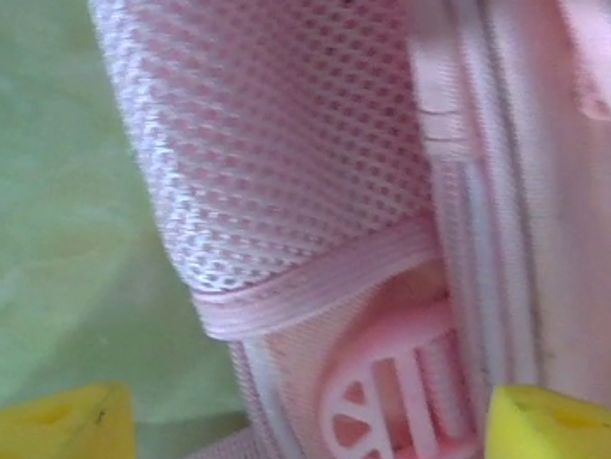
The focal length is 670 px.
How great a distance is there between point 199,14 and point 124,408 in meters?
0.058

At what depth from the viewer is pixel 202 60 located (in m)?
0.103

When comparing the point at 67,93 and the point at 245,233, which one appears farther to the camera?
the point at 67,93

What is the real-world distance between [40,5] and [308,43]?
0.059 m

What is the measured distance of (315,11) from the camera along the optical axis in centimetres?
11.1

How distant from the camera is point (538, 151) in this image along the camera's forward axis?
104 millimetres

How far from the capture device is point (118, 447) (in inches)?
3.60

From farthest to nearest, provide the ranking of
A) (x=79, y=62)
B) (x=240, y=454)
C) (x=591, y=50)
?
1. (x=240, y=454)
2. (x=79, y=62)
3. (x=591, y=50)

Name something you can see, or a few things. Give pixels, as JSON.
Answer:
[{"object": "mesh side pocket", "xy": [267, 98]}, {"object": "round pink buckle", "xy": [379, 415]}]

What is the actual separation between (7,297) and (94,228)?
2.2 cm

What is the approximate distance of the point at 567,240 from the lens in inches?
4.33

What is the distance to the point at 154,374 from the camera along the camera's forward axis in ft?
0.498

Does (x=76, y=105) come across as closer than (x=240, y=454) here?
Yes

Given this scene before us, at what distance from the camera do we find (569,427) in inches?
3.13

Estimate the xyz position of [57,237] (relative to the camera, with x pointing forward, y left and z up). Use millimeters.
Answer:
(140, 52, -2)

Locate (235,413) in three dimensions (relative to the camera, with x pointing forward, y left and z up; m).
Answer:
(0.159, 0.016, -0.042)

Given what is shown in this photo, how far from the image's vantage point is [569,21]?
0.328ft
